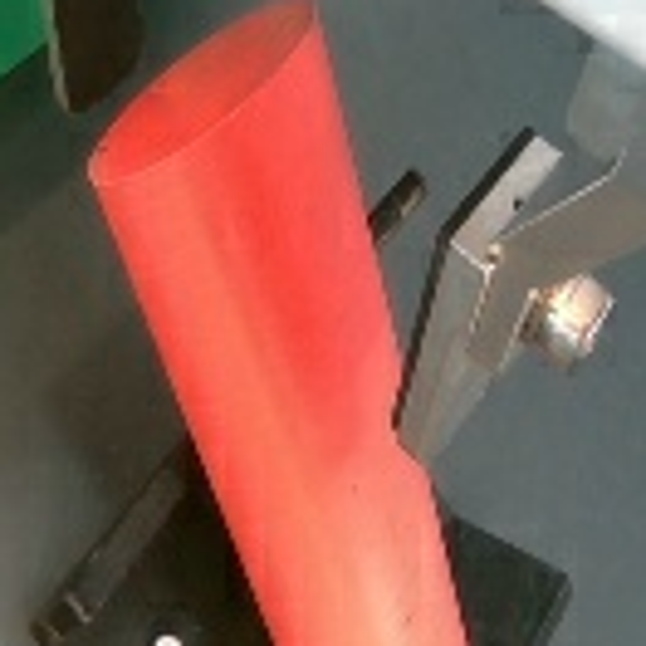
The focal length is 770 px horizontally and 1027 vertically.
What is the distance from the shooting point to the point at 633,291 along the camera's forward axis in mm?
341

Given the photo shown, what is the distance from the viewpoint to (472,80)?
0.331 meters

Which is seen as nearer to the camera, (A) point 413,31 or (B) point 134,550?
(B) point 134,550

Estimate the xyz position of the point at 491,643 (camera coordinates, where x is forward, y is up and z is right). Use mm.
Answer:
(232, -71, 49)

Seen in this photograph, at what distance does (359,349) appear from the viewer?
15.9 centimetres

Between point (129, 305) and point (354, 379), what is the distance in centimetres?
10.6

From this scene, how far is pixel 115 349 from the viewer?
0.233m

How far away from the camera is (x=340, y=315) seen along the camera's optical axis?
0.501ft

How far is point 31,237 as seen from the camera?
0.754 feet

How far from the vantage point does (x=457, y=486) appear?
277mm

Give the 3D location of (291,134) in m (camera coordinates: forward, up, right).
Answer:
(0.136, 0.025, -0.006)

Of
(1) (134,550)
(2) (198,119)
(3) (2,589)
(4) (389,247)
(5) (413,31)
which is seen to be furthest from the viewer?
(5) (413,31)

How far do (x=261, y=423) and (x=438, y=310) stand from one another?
0.147 ft

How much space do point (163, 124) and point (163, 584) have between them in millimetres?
117

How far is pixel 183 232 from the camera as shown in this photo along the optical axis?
0.429ft

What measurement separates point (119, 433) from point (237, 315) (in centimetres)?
10.2

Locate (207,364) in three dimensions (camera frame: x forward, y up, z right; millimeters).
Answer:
(143, -6, -22)

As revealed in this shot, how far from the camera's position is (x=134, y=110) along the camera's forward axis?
0.145m

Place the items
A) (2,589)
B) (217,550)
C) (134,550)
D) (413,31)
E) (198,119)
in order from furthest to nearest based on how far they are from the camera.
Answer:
(413,31) → (217,550) → (2,589) → (134,550) → (198,119)

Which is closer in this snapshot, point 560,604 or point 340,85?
point 560,604

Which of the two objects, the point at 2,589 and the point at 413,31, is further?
the point at 413,31

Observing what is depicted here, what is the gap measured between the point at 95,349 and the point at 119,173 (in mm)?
111

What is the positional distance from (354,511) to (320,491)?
0.011 metres
